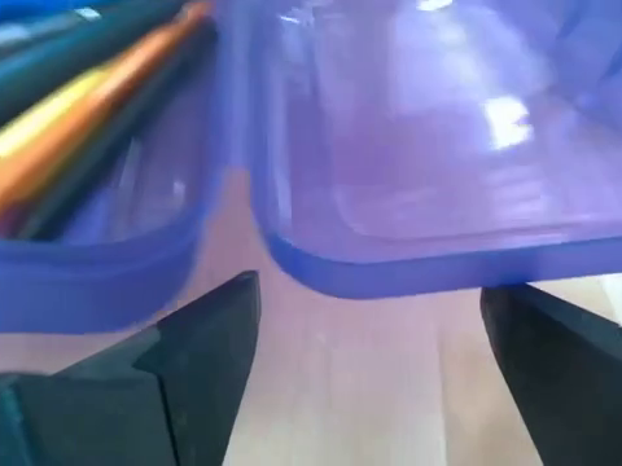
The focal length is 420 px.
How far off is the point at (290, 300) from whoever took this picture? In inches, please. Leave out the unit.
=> 5.6
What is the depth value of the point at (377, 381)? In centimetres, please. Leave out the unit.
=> 13.4
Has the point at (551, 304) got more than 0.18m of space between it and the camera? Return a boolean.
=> False
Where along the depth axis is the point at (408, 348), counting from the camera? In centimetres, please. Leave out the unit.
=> 14.7
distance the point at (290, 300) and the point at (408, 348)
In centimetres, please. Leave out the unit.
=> 4.5
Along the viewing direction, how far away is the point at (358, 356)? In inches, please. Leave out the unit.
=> 5.4
